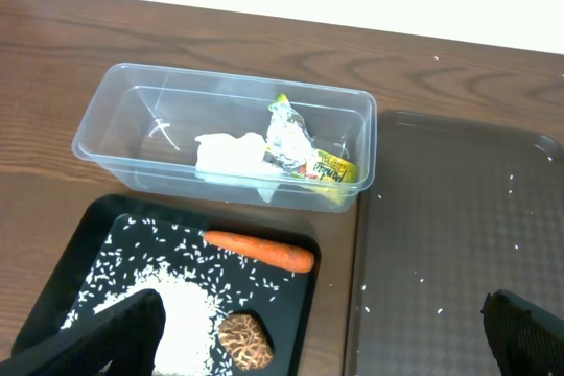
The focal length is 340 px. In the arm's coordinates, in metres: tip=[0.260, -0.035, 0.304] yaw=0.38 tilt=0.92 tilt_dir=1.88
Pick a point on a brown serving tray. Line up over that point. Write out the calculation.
Brown serving tray: pixel (471, 230)
Where the gripper would land: (299, 343)
Offset right in the picture ≈ 0.219 m
Offset up in the picture ≈ 0.139 m
Picture right, in the arm's axes = (cos(yaw), sin(yaw)) = (cos(0.38), sin(0.38)) = (0.929, 0.371)
Picture up, in the arm's axes = (-sin(yaw), cos(yaw)) = (-0.371, 0.929)
Move = offset right * picture right + offset up * picture up = 0.219 * (0.929, 0.371) + 0.139 * (-0.371, 0.929) = (0.152, 0.210) m
New position = tip + move = (0.260, -0.035) + (0.152, 0.210) = (0.412, 0.175) m
Length of the move = sqrt(0.152^2 + 0.210^2) = 0.259 m
Lined up to begin with (within 0.02 m)? 0.259 >= 0.02, so no
